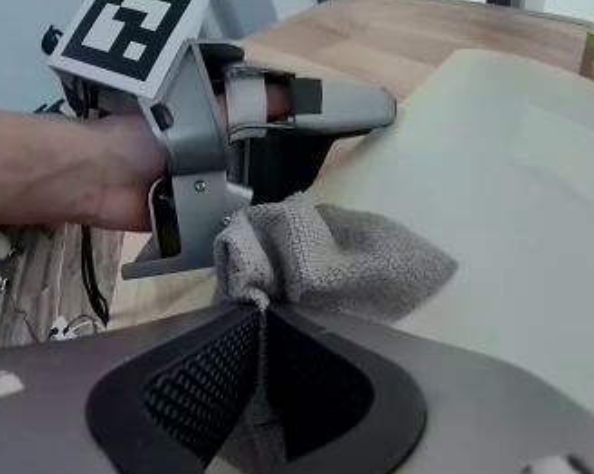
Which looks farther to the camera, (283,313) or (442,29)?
(442,29)

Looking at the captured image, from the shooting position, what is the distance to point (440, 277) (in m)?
0.123

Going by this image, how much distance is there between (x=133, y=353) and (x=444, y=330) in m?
0.115

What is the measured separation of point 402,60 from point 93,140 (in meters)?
0.371

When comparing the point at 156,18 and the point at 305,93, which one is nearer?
the point at 156,18

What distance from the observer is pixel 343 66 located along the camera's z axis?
0.338 m

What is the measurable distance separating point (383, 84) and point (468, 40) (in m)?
0.168

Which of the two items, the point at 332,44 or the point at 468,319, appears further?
the point at 332,44

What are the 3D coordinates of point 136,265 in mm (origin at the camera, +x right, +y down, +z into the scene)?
(-74, 16, 118)

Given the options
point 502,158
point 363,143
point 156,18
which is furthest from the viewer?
point 363,143

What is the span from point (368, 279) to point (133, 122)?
123 mm

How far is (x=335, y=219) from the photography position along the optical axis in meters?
0.124

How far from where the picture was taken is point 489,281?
0.333ft

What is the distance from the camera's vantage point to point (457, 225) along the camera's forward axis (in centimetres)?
11.8

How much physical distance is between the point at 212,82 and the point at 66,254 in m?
2.182

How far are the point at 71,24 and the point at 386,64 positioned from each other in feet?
1.167

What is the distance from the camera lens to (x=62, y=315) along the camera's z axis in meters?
1.310

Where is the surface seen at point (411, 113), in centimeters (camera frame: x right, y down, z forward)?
(7.9, -7.9, 16.3)

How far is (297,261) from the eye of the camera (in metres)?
0.111

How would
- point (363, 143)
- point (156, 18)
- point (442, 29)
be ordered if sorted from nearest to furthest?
point (156, 18) < point (363, 143) < point (442, 29)

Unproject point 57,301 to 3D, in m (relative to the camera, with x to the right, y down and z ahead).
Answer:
(-1.465, 0.486, 1.378)

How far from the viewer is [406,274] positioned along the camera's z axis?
0.118m

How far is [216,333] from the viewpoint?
0.282ft
